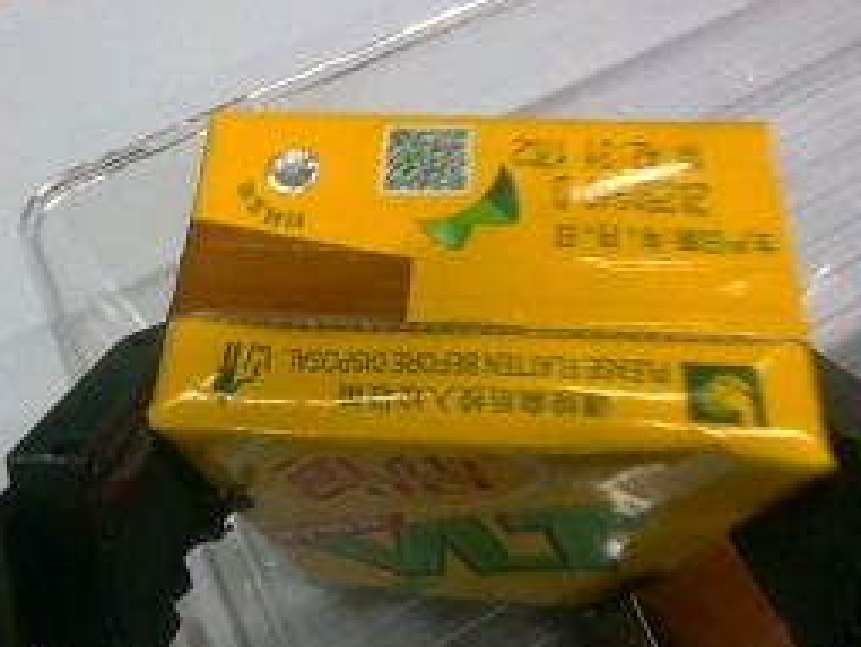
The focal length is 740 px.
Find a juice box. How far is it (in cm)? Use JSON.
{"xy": [489, 374], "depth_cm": 6.8}
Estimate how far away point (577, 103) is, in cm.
23.1
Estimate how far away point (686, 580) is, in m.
0.110
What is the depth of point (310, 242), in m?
0.076
